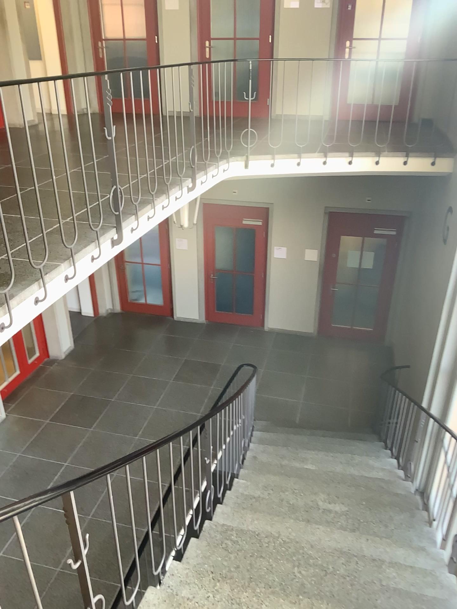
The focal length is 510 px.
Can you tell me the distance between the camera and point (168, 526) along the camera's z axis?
112 inches

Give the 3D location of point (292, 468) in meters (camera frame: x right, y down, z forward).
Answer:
(0.62, 1.62, 4.94)

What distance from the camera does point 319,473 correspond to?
16.0 ft

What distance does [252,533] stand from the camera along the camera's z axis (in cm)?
346

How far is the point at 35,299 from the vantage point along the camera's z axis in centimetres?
256

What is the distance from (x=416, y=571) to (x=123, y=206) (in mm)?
3011

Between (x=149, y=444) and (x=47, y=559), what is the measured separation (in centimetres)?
77

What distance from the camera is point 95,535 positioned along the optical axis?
79.2 inches

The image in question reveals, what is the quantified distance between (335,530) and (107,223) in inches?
105

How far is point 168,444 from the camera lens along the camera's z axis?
2.64 meters

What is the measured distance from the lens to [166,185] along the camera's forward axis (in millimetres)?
3980

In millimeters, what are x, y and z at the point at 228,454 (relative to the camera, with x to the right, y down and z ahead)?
(-9, 1377, 4602)

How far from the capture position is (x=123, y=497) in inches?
85.0

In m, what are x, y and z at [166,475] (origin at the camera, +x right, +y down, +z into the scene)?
(-0.33, 0.91, 2.67)

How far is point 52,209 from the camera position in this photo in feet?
8.38

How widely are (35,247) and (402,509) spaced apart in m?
3.55
